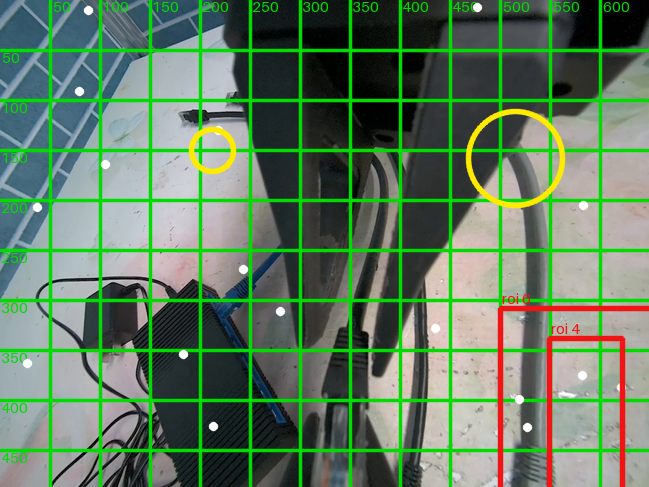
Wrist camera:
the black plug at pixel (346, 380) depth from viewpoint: 3 in
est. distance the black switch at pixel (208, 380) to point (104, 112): 22 in
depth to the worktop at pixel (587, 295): 6 in
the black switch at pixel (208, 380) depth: 7 in
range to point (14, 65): 17 in
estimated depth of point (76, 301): 12 in
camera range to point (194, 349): 8 in
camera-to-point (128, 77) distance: 22 in
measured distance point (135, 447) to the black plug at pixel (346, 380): 9 in
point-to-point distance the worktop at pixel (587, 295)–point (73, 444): 16 in
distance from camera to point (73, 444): 9 in
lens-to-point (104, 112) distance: 20 in
